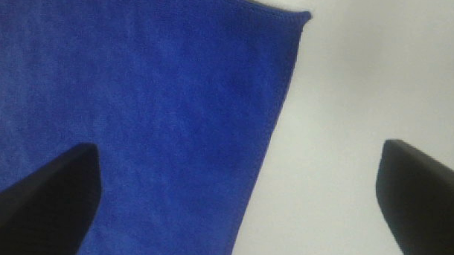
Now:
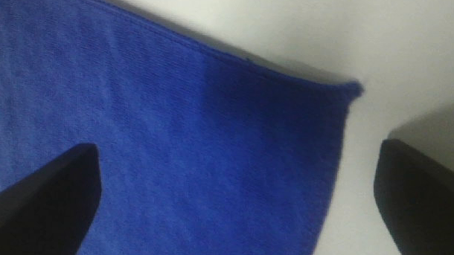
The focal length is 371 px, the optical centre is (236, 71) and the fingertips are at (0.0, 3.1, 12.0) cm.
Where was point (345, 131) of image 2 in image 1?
[300, 43]
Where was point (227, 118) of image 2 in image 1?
[224, 41]
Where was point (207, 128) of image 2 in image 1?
[208, 49]
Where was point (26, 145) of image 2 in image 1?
[45, 80]
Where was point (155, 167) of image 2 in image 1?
[164, 83]
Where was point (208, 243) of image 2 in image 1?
[201, 135]
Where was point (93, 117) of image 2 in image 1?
[115, 49]
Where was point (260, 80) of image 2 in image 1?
[249, 12]
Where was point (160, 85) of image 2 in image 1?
[176, 21]
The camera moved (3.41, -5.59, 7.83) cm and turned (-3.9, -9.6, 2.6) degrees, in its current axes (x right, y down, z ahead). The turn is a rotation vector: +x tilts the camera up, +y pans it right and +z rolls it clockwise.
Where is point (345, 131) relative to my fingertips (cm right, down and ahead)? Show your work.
Same point in image 1: (300, 43)
Lens distortion: small
With the camera's turn undone = (300, 43) rotated by (3.9, 9.6, -2.6) degrees = (365, 11)
Parallax in y = 11 - 131 = -120 px
Pixels from centre = 11 - 71 = -60 px
Depth = (focal length * move down - pixels from centre * move ahead) / parallax = (371 * (-5.59) - (-60) * 7.83) / (-120) = (-2073.89 - (-469.8)) / (-120) = -1604.09 / (-120) = 13.4 cm
Right of the camera = (x - centre x) * depth / focal length = (345 - 236) * 13.4 / 371 = 3.9 cm
Down from the camera = (y - centre y) * depth / focal length = (131 - 71) * 13.4 / 371 = 2.2 cm
Offset = (right, down, depth) - fingertips = (3.9, 2.2, 13.4) - (0.0, 3.1, 12.0) = (3.9, -0.9, 1.4) cm
If I closed now, would that point be between the fingertips? maybe
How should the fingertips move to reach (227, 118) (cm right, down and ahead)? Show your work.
Same point in image 1: (224, 41)
Lens distortion: small
With the camera's turn undone = (224, 41) rotated by (3.9, 9.6, -2.6) degrees = (285, 14)
Parallax in y = 14 - 118 = -104 px
Pixels from centre = 14 - 71 = -57 px
Depth = (focal length * move down - pixels from centre * move ahead) / parallax = (371 * (-5.59) - (-57) * 7.83) / (-104) = (-2073.89 - (-446.31)) / (-104) = -1627.58 / (-104) = 15.6 cm
Right of the camera = (x - centre x) * depth / focal length = (227 - 236) * 15.6 / 371 = -0.4 cm
Down from the camera = (y - centre y) * depth / focal length = (118 - 71) * 15.6 / 371 = 2.0 cm
Offset = (right, down, depth) - fingertips = (-0.4, 2.0, 15.6) - (0.0, 3.1, 12.0) = (-0.4, -1.1, 3.6) cm
If I closed now, would that point be between the fingertips? no
